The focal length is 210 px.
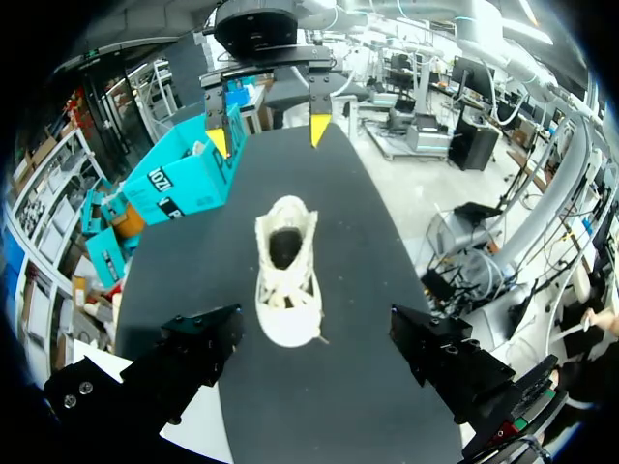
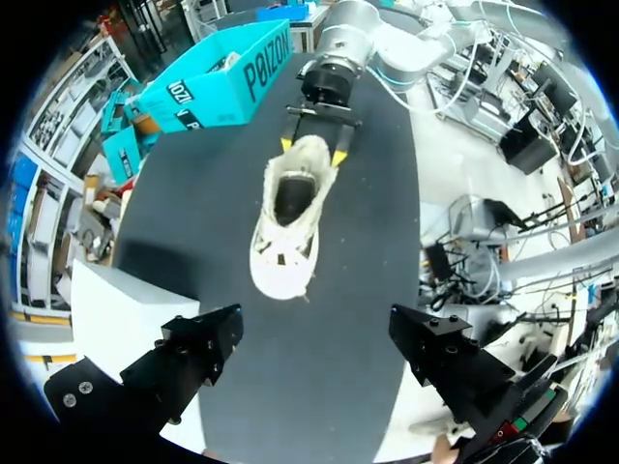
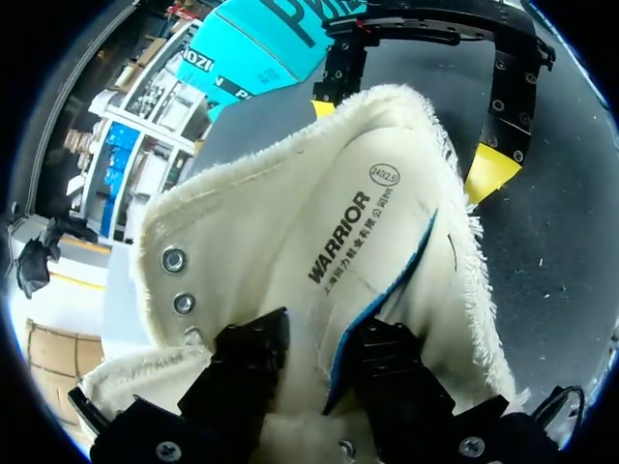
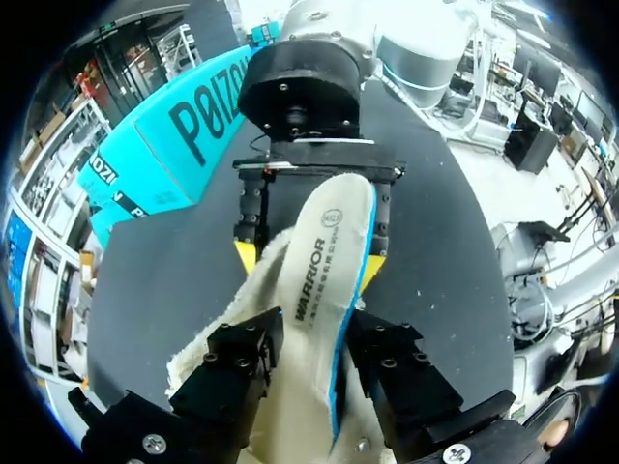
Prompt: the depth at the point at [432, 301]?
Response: 154 mm.

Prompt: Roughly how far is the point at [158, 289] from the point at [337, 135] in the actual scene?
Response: 251 mm.

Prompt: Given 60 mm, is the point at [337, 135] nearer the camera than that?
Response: No.

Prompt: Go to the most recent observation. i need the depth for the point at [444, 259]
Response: 171 mm.

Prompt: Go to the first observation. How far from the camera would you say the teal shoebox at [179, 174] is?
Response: 364 mm.

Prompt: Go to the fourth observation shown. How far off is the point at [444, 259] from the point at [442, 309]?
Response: 50 mm.

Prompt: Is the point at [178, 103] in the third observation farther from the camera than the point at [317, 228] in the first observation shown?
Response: Yes.

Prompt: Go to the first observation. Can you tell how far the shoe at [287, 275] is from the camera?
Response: 261 mm.

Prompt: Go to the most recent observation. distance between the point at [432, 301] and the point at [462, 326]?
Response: 42 mm.

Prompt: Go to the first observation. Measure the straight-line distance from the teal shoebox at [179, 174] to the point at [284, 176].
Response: 269 mm.

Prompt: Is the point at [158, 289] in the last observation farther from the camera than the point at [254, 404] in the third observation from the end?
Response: No.

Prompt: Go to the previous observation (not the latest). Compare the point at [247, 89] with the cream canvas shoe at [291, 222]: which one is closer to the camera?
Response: The cream canvas shoe at [291, 222].

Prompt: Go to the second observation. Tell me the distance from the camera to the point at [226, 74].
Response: 254 mm.

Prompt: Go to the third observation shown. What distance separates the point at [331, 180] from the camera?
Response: 101 mm.

